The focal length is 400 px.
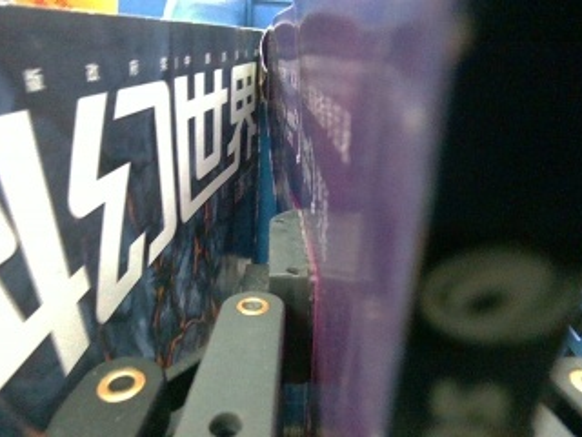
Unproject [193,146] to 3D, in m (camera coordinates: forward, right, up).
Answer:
(0.115, -0.029, 0.021)

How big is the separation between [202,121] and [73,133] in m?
0.060

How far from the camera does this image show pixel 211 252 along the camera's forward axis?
147mm

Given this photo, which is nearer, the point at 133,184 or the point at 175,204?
the point at 133,184

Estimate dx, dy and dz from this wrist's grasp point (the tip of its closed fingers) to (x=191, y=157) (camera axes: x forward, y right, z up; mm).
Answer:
(3, -35, 24)

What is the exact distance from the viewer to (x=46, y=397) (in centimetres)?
6.2

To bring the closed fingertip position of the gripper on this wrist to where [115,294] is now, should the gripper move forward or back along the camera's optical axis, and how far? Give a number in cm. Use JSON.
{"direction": "back", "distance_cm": 2.8}

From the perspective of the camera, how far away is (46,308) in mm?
64

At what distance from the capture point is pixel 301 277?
92 mm

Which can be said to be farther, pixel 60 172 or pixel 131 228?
pixel 131 228

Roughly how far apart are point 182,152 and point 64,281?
0.052 m

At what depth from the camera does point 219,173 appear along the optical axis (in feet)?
0.468

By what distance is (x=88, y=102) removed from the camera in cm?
6.5

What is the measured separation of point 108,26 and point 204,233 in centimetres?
7.8

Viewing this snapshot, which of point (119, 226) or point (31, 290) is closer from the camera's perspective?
point (31, 290)

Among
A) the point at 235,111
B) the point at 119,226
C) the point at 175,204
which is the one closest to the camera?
the point at 119,226

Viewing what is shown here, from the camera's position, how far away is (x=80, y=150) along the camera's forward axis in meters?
0.065

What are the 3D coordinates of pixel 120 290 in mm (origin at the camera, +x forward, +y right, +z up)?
(87, -38, -16)

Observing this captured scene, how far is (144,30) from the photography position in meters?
0.080

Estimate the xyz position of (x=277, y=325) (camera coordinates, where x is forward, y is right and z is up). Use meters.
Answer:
(0.075, -0.003, -0.020)

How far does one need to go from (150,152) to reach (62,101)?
0.032 m

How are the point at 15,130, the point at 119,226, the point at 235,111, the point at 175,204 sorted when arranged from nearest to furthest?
the point at 15,130 → the point at 119,226 → the point at 175,204 → the point at 235,111

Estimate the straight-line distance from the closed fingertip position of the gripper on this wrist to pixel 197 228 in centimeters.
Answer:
4.0

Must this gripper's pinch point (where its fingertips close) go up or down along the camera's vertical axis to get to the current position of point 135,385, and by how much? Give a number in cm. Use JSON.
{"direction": "down", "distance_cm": 2.0}

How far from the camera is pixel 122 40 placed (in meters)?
0.073

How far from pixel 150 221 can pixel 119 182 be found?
19mm
